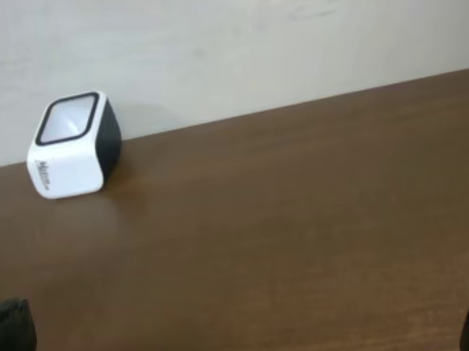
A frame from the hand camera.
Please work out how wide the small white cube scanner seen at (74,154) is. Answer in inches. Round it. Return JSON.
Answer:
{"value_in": 5}
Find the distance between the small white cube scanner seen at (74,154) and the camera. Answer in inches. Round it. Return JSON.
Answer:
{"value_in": 20}
